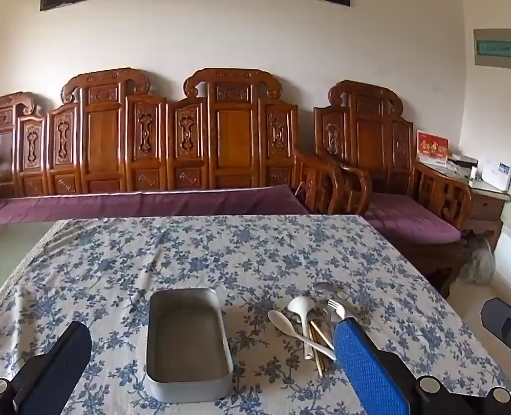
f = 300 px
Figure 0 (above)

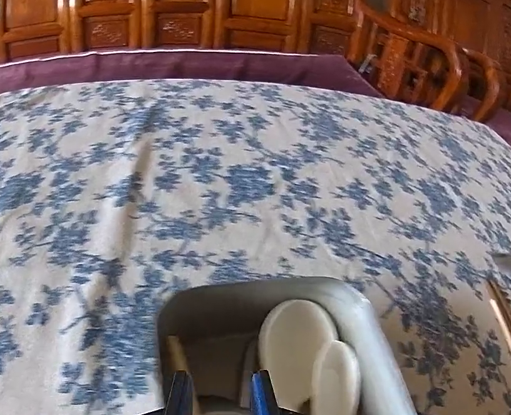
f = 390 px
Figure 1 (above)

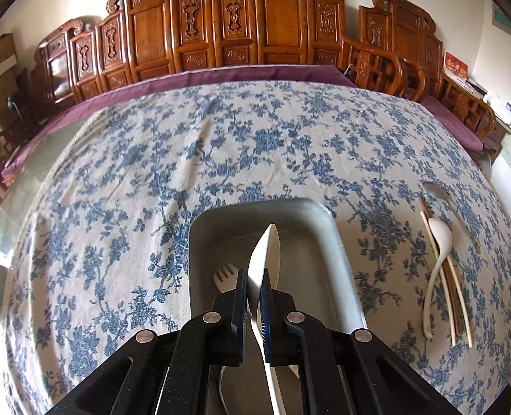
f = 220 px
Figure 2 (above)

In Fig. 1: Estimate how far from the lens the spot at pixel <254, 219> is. 33 cm.
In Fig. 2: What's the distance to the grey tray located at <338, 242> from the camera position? 16 cm.
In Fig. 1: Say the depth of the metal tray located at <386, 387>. 18 cm.
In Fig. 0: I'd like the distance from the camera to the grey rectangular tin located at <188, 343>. 46 cm.
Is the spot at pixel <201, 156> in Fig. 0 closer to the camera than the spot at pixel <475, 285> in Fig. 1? No.
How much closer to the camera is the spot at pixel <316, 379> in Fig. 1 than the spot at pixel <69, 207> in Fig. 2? 6 cm.
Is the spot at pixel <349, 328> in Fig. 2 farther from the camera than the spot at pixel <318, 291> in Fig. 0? No.
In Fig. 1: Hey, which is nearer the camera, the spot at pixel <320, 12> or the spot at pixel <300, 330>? The spot at pixel <300, 330>.
